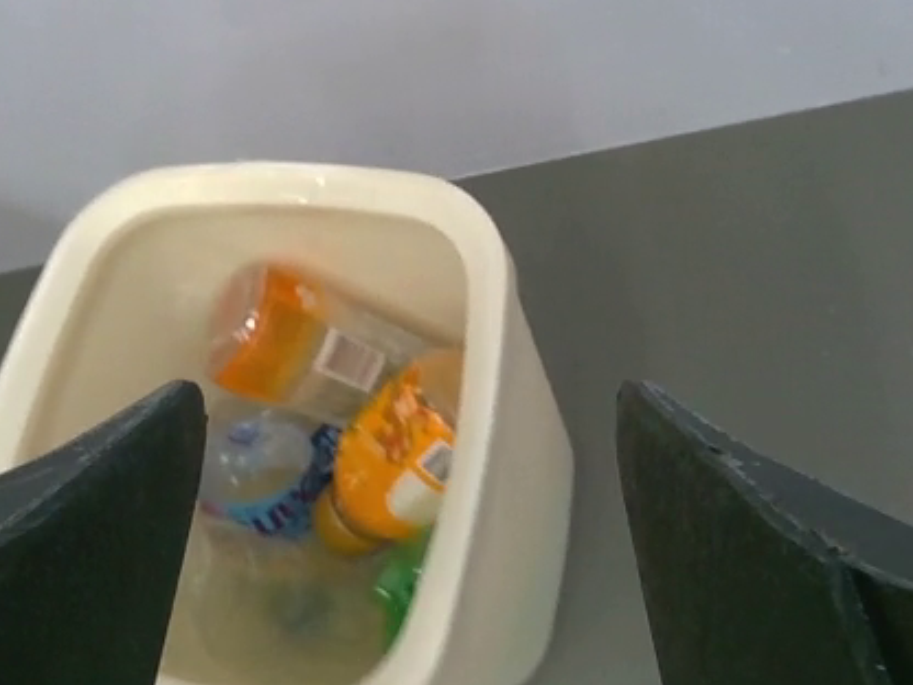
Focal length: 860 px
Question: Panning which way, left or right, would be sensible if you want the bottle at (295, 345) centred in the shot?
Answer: left

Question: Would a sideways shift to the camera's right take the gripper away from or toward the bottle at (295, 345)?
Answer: away from

